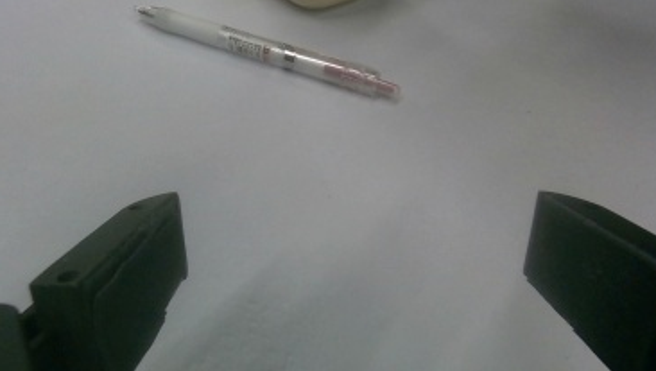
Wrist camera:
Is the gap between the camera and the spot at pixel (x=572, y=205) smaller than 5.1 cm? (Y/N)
N
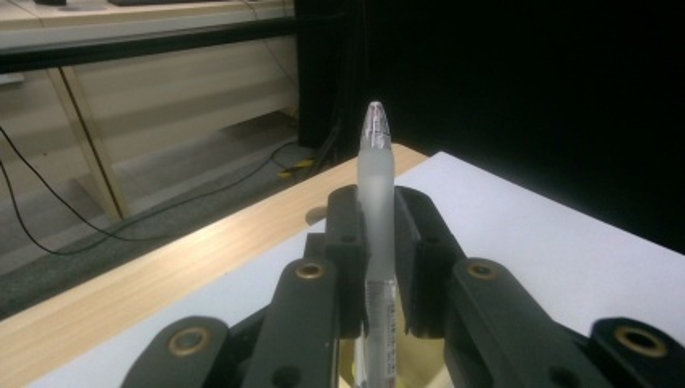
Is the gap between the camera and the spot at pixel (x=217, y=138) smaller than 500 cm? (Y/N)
Y
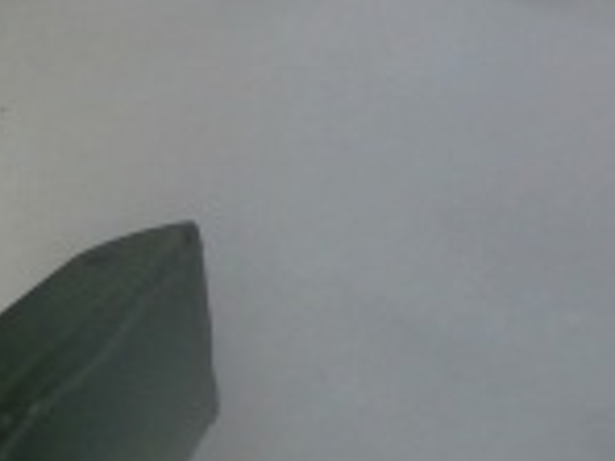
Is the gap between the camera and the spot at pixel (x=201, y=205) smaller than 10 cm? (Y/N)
N
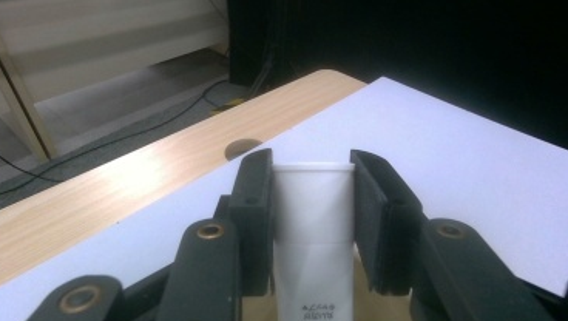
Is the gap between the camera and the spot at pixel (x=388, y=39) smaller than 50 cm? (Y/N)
N
